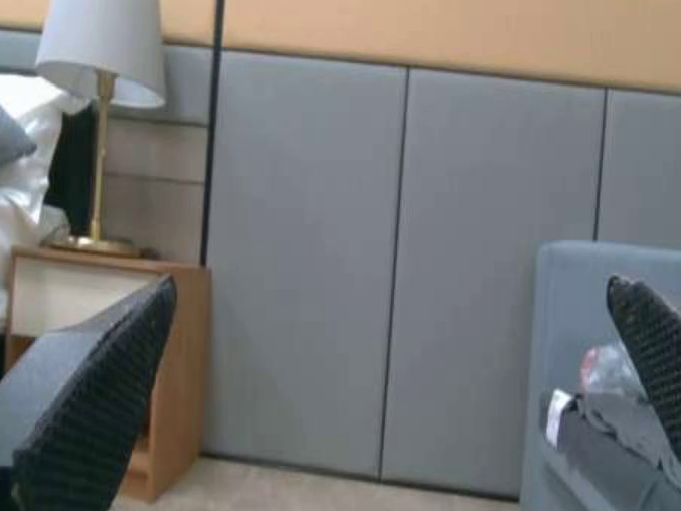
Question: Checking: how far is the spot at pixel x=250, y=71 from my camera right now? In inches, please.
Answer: 58.0 in.

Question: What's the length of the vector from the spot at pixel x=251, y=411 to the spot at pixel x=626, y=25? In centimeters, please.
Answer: 137.0 cm.

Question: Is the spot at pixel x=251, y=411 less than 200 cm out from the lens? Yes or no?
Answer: Yes.

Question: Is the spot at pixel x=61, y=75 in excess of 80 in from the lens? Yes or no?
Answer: No.

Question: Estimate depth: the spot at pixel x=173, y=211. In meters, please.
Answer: 1.491 m.

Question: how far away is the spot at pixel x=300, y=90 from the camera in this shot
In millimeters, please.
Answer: 1461 mm.

